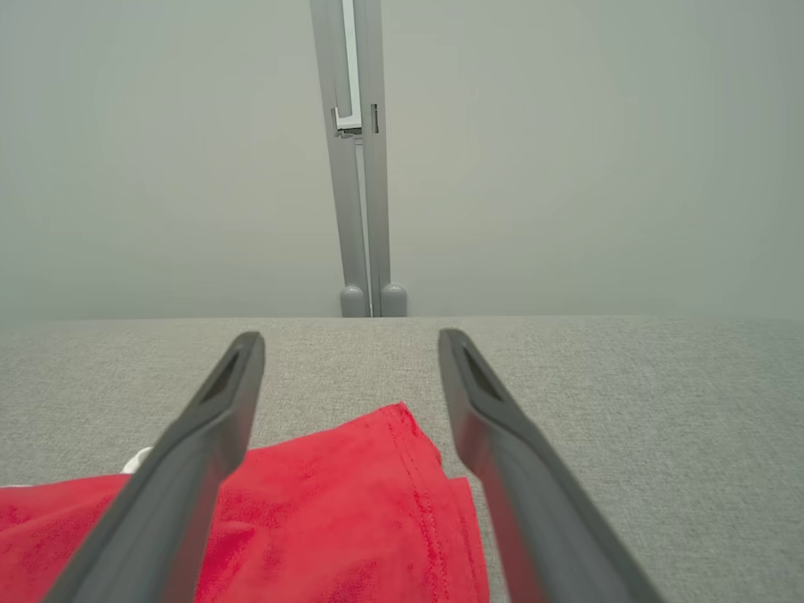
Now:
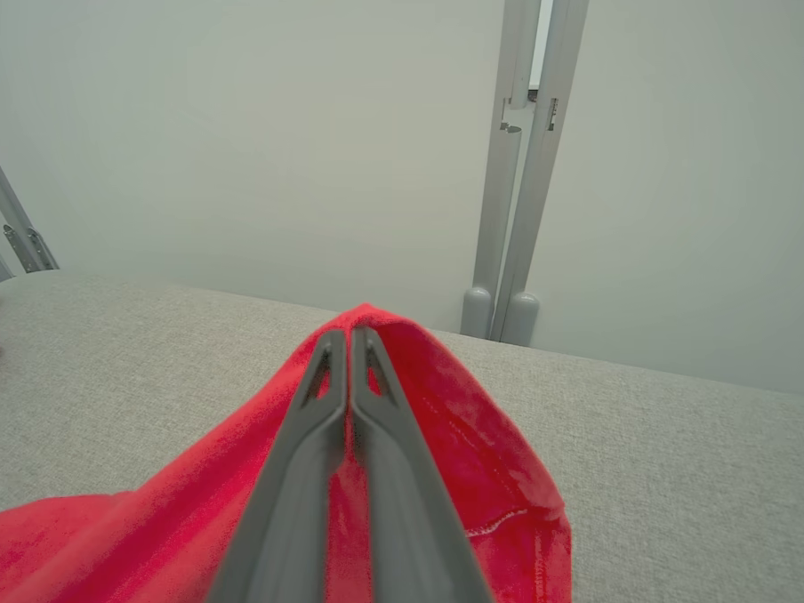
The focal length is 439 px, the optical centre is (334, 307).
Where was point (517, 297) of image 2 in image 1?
[386, 289]
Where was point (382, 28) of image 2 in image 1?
[214, 59]
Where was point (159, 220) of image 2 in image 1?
[26, 271]
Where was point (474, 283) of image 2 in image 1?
[346, 283]
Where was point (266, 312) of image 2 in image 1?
[127, 326]
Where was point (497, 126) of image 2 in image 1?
[332, 134]
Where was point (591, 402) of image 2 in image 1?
[422, 343]
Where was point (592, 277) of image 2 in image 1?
[441, 260]
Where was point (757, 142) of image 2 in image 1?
[537, 123]
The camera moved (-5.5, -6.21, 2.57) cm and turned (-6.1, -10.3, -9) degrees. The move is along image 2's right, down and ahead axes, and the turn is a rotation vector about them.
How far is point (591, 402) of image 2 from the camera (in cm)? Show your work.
Match in image 1: (422, 343)
Lens distortion: small
Corrected for the turn = (422, 343) rotated by (6.1, 10.3, 9) degrees = (504, 317)
Shift in x = 504 - 591 = -87 px
Pixels from centre = 504 - 334 = 170 px
Depth = (focal length * move right - pixels from centre * move ahead) / shift = (439 * (-5.5) - 170 * 2.57) / (-87) = (-2414.5 - 436.9) / (-87) = -2851.4 / (-87) = 32.8 cm
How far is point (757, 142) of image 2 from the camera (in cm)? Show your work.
Match in image 1: (537, 123)
Lens distortion: too large to triangulate
Depth by eye ≈ 42.6 cm
